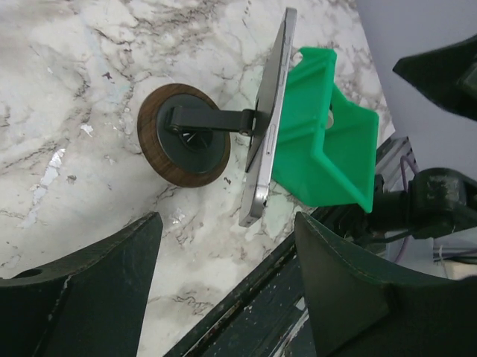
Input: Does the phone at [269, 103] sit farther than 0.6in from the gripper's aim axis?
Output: Yes.
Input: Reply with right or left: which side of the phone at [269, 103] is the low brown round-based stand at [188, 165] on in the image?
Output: left
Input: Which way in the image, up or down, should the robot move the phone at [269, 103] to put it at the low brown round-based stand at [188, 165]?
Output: down
